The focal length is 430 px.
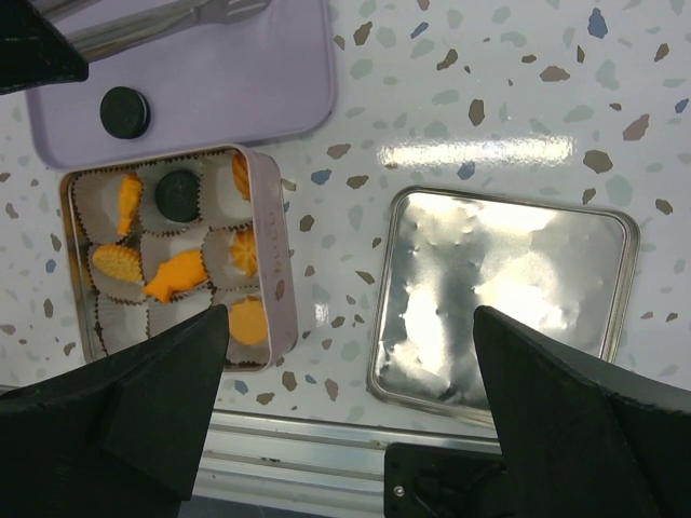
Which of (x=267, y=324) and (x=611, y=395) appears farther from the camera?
(x=267, y=324)

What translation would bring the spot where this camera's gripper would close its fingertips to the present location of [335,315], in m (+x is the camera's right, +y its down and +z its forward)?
(-0.015, 0.026, 0.226)

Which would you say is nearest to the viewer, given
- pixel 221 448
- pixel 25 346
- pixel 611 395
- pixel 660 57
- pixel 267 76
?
pixel 611 395

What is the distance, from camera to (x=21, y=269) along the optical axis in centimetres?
44.5

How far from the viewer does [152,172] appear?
0.37 meters

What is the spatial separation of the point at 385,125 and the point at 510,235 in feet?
0.44

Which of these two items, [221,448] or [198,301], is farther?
[221,448]

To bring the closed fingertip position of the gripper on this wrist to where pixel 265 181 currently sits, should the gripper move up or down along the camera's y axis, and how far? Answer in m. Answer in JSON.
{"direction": "up", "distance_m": 0.086}

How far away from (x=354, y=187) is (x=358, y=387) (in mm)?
176

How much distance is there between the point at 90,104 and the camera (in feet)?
1.33

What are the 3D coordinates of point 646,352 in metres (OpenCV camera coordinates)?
(0.225, 0.067, 0.324)

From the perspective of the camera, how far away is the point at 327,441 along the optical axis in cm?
38.8

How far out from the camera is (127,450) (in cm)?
8.3

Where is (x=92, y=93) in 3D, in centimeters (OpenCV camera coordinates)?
(-25.1, -16.5, 40.2)

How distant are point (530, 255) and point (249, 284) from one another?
23.4 centimetres

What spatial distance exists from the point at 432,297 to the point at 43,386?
0.30m

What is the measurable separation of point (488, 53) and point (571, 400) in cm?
31.6

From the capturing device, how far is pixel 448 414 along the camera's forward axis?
1.184 feet

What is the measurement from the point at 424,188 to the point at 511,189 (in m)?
0.07

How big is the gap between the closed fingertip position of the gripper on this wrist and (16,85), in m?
0.22

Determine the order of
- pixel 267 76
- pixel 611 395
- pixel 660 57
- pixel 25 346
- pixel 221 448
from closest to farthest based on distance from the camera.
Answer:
pixel 611 395, pixel 660 57, pixel 267 76, pixel 221 448, pixel 25 346

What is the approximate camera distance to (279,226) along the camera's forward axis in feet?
1.19

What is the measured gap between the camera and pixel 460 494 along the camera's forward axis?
0.34 meters

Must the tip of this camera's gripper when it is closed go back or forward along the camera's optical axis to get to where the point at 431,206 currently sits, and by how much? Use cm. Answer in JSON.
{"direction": "forward", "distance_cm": 19.8}

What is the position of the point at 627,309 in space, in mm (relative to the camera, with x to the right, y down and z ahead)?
(211, 33, 324)

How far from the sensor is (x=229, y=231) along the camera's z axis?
36.0 centimetres

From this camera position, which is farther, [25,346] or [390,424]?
[25,346]
